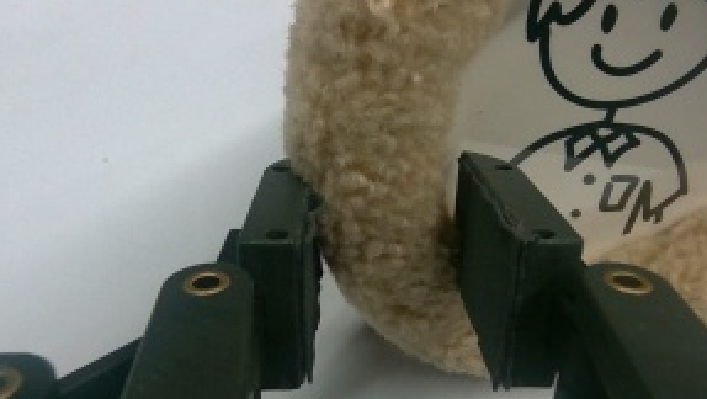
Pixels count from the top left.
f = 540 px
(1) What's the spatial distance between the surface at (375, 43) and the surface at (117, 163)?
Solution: 4.2 inches
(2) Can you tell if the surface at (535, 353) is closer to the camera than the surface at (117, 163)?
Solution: yes
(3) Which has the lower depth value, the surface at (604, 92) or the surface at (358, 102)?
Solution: the surface at (358, 102)
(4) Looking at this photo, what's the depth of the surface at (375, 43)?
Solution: 3.5 inches
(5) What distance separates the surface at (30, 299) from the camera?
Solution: 5.1 inches
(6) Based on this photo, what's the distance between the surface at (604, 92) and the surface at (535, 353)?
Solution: 3.1 inches
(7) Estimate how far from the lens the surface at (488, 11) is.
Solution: 3.6 inches
